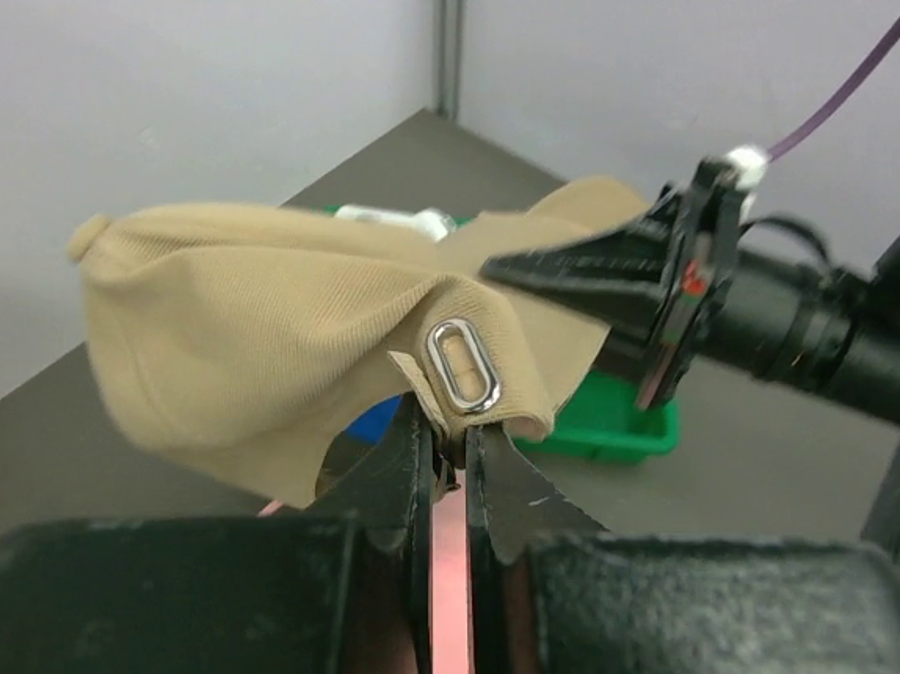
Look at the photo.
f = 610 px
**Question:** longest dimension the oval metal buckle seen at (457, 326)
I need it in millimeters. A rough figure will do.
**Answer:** It's 20 mm long.

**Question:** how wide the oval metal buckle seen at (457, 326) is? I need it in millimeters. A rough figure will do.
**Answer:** Just about 10 mm.

